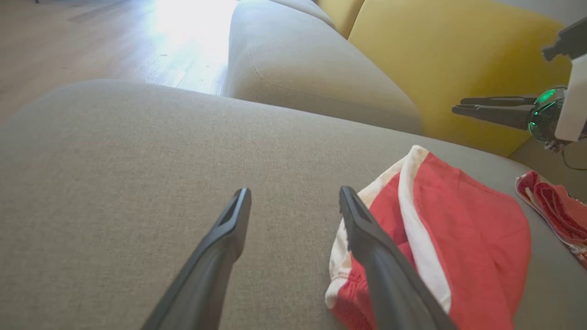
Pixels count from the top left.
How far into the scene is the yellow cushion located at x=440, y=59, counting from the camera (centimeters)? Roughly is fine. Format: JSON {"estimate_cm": 73}
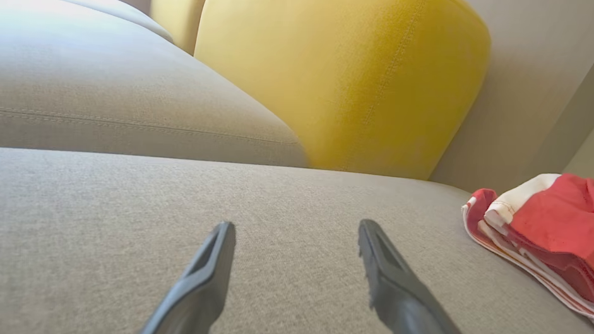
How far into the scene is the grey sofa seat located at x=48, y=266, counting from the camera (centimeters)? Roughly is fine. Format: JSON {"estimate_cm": 11}
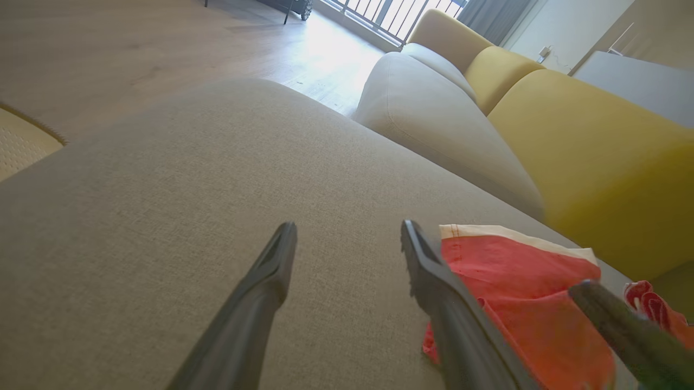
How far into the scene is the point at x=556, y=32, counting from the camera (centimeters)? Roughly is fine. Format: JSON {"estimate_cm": 194}
